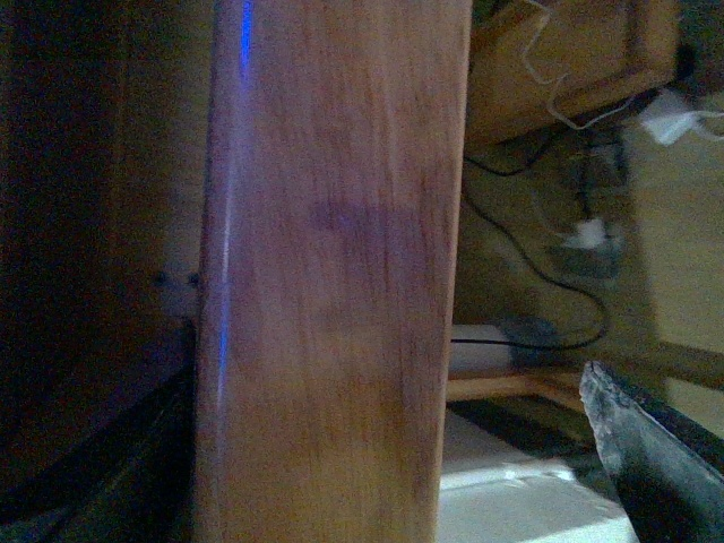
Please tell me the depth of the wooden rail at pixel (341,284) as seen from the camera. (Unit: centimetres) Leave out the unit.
7

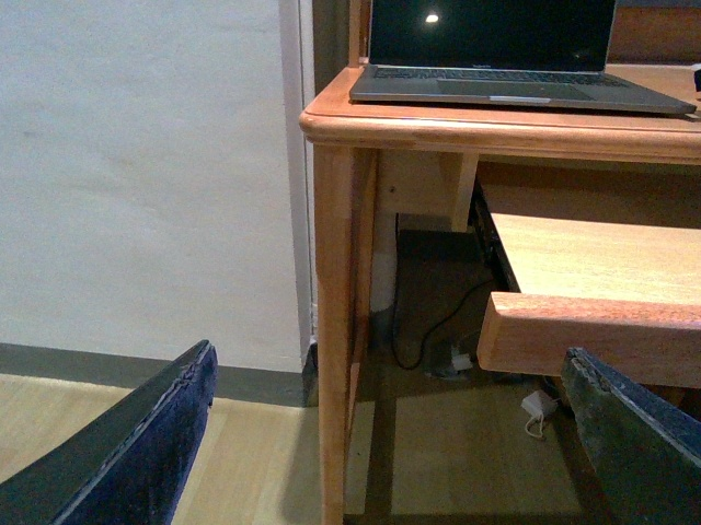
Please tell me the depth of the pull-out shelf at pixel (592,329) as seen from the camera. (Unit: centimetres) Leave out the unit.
24

